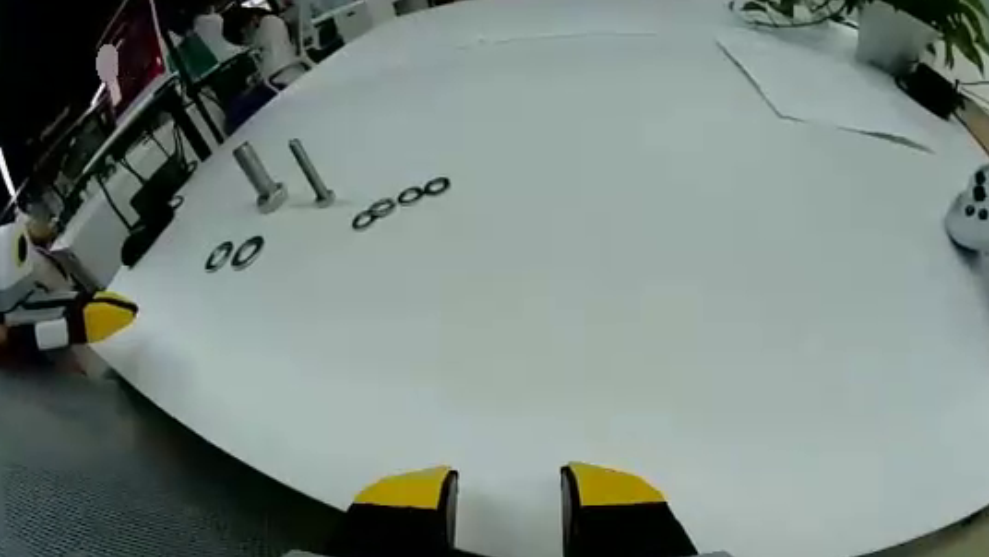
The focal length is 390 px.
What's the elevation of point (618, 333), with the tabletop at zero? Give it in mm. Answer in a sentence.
Its height is 0 millimeters.
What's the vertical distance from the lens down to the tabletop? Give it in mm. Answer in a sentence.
The camera is at 146 millimeters.
